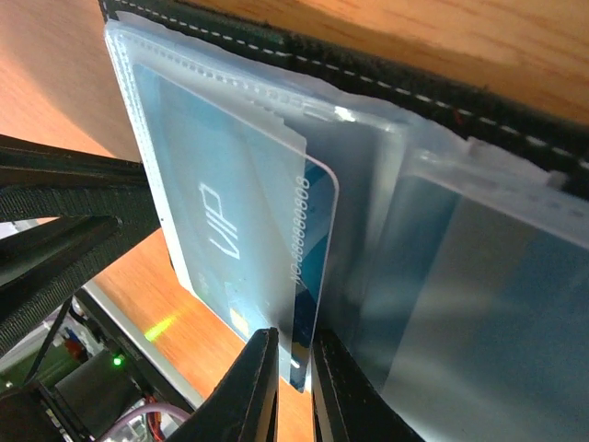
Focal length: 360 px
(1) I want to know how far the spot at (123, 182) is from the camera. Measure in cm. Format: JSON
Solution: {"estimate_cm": 10.6}
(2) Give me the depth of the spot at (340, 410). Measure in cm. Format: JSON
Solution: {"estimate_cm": 5.7}
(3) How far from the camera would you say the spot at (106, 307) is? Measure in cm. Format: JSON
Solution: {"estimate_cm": 34.4}
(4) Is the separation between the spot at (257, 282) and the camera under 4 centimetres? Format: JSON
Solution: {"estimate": false}
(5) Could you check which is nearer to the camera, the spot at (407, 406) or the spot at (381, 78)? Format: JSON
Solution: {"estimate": "spot at (381, 78)"}
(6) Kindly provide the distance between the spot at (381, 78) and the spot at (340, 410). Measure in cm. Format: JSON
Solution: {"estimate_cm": 5.1}
